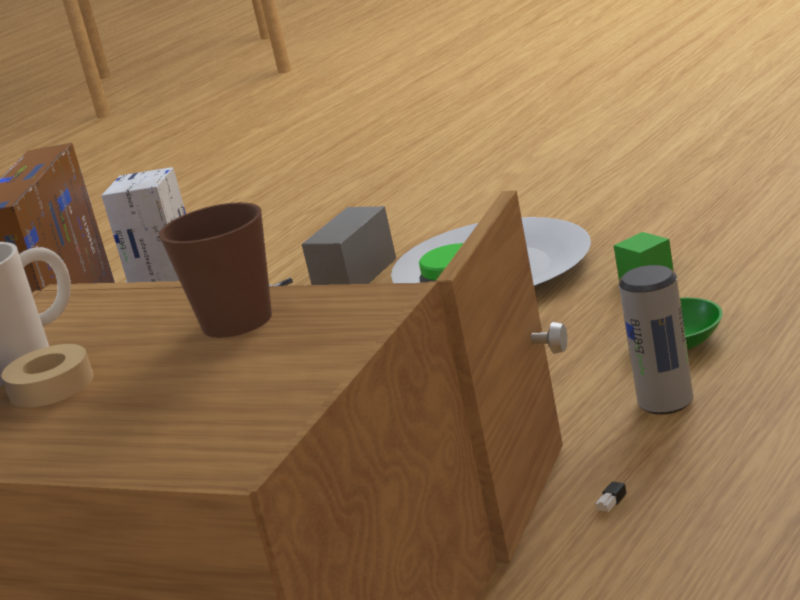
The Euclidean distance from the cube at (642, 252) to the plug at (611, 496) measures forty-five centimetres.
Of the plug at (611, 496) and the block at (350, 247), the lower depth value goes to the plug.
The Euclidean distance from the spot at pixel (144, 541) to the block at (350, 247) measures ninety centimetres.
Measured in 3D, the distance from the mug at (20, 303) to the spot at pixel (141, 468) is twenty-three centimetres.
Seen from the camera, the cube at (642, 252) lies at a depth of one hundred sixty-one centimetres.
Relative to the camera, the mug at (20, 303) sits at a depth of one hundred seven centimetres.
